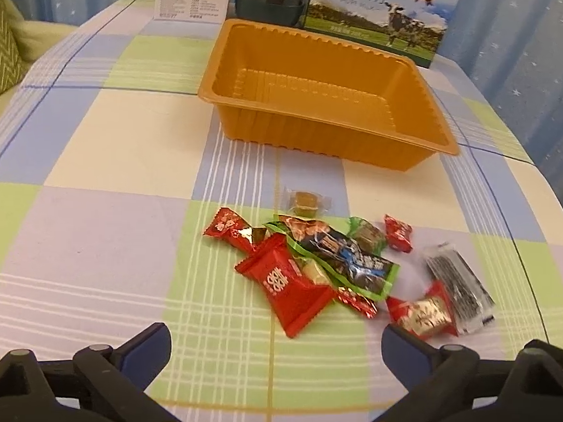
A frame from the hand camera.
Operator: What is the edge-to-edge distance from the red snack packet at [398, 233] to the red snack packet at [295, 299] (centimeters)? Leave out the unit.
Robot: 9.9
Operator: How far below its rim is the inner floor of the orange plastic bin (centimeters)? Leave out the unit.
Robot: 6.6
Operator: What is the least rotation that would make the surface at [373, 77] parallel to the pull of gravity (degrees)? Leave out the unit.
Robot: 11
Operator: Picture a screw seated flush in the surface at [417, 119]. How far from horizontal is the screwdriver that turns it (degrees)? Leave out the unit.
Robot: 14
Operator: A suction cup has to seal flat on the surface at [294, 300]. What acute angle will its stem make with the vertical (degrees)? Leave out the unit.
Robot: 57
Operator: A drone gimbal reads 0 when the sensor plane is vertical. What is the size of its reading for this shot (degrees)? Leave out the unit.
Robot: 47
